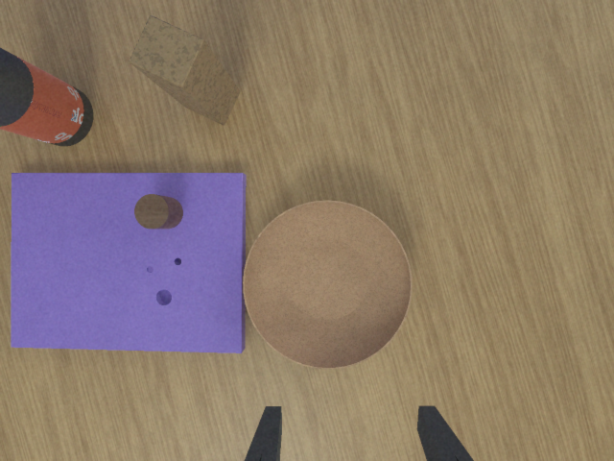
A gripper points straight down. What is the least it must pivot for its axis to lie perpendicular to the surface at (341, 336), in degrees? 36 degrees
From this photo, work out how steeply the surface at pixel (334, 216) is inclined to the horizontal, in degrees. 43 degrees
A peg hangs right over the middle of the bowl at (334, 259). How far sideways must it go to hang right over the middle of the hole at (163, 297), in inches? 5 inches
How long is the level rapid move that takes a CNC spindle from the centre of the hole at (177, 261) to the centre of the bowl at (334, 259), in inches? 5 inches
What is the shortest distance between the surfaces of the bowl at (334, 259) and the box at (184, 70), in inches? 4 inches
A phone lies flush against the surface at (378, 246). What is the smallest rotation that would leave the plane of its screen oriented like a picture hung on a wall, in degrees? 51 degrees
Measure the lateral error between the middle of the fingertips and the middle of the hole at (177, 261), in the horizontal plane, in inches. 5 inches
